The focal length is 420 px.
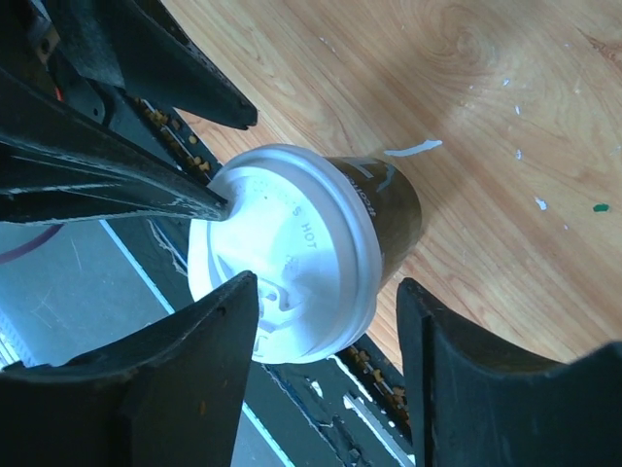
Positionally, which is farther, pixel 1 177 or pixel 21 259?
pixel 21 259

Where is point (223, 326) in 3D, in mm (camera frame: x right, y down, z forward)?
(-22, 24, 110)

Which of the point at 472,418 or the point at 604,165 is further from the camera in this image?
the point at 604,165

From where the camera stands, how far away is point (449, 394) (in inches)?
2.82

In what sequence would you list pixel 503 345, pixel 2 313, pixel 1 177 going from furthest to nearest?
pixel 2 313 → pixel 1 177 → pixel 503 345

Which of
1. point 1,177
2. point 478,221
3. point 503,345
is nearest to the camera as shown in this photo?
point 503,345

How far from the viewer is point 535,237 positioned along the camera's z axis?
0.20m

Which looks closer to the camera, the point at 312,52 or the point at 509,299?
the point at 509,299

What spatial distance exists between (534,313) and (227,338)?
0.554ft

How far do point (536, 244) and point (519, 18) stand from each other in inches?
4.17

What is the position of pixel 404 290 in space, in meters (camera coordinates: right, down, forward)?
(0.029, 0.017, 0.125)

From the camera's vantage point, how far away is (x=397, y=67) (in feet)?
0.71

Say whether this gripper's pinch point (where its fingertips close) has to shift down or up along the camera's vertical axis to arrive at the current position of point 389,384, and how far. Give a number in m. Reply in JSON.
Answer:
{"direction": "down", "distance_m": 0.089}

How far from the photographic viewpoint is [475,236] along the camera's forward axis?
8.53 inches

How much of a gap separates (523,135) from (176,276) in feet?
0.97

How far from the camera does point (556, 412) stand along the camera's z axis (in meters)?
0.04

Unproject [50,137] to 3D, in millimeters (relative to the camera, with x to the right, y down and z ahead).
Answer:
(-71, -26, 119)

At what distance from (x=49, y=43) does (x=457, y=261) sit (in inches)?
8.43

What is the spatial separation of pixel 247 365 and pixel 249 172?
0.228 feet

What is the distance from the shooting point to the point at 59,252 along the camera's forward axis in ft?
1.60

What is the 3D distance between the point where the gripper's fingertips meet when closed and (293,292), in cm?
1.4

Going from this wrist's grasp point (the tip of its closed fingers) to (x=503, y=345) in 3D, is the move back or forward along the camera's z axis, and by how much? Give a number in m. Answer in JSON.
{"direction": "back", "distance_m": 0.068}

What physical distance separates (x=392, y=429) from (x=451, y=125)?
8.19 inches

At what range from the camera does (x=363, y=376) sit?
29.5cm

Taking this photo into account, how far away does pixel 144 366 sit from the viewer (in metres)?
0.07

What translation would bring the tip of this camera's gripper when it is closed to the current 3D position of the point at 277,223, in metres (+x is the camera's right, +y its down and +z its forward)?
(-0.018, -0.021, 0.007)

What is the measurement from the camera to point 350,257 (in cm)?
14.4
